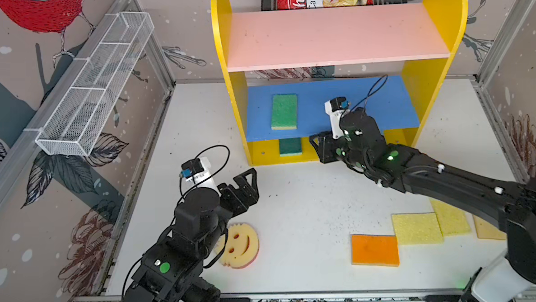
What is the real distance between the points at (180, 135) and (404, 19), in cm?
78.0
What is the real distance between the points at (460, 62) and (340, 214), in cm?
72.2
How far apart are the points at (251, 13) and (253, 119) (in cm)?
29.8
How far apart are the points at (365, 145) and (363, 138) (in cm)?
1.8
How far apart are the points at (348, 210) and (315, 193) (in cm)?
10.5
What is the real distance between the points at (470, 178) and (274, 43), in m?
0.478
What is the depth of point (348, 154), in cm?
69.5
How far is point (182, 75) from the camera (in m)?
1.256
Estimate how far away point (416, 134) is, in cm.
95.8
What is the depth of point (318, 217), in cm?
90.2
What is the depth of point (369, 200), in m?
0.925
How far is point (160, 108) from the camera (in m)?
1.214
